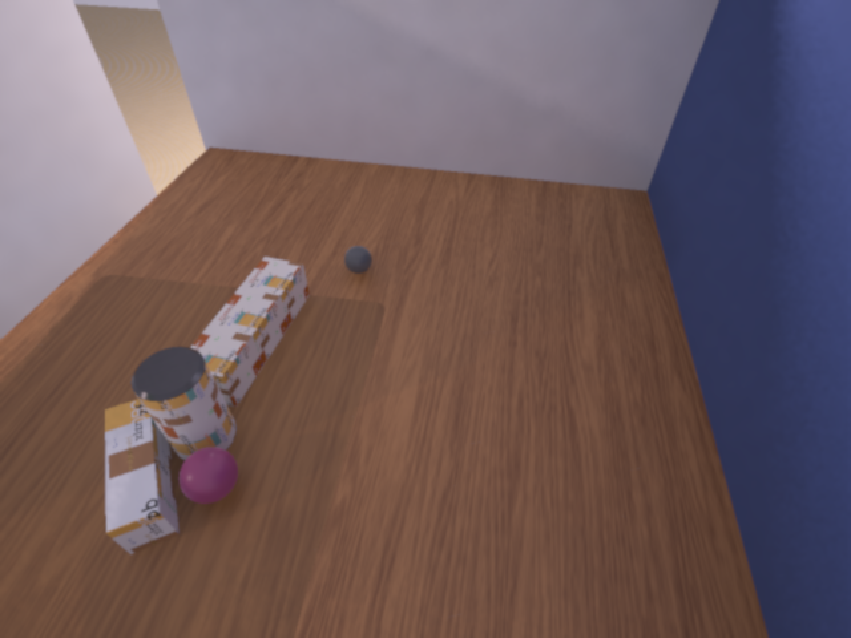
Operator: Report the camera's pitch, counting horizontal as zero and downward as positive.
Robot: 45°
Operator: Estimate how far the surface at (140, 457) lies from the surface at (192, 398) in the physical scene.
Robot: 8.5 centimetres
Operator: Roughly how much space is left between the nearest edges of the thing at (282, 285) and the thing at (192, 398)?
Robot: 1.2 centimetres
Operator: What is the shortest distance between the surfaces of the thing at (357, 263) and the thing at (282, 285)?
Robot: 6.8 centimetres
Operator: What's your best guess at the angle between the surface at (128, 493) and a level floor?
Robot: 0°
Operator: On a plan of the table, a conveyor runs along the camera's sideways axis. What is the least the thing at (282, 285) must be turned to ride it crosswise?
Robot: 14°
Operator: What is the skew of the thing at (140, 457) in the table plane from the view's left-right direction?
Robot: 65°
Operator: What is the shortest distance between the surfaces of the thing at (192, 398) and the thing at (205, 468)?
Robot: 0.5 centimetres
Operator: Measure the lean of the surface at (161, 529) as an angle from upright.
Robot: 0°
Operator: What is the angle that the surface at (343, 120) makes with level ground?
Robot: 90°
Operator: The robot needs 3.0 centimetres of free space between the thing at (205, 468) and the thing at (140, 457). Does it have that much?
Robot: Nope
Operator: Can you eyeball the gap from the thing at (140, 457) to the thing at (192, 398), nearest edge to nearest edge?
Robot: 0.6 centimetres
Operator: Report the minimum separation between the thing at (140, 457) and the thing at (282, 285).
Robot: 4.0 centimetres
